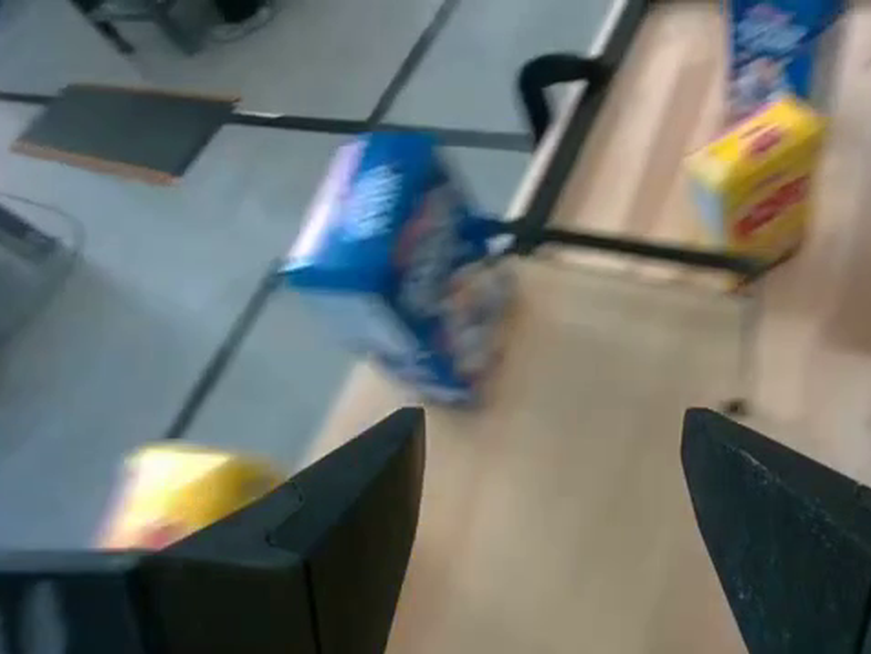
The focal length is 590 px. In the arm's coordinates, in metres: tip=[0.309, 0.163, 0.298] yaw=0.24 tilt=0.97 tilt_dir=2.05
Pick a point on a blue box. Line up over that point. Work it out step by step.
Blue box: at (398, 260)
Spot straight below the gripper: (668, 589)
Gap right in the image ≈ -0.070 m
Gap up in the image ≈ 0.098 m
Image right, in the arm's axes = (cos(yaw), sin(yaw)) = (cos(0.24), sin(0.24)) = (0.971, 0.238)
Image up, in the arm's axes = (-sin(yaw), cos(yaw)) = (-0.238, 0.971)
Move = gap right × image right + gap up × image up = -0.070 × (0.971, 0.238) + 0.098 × (-0.238, 0.971) = (-0.091, 0.078) m
New position = tip + move = (0.309, 0.163) + (-0.091, 0.078) = (0.218, 0.241) m
Distance to move = √((-0.091)² + 0.078²) = 0.120 m
Lined up before moving (within 0.02 m)? 0.120 ≥ 0.02, so no
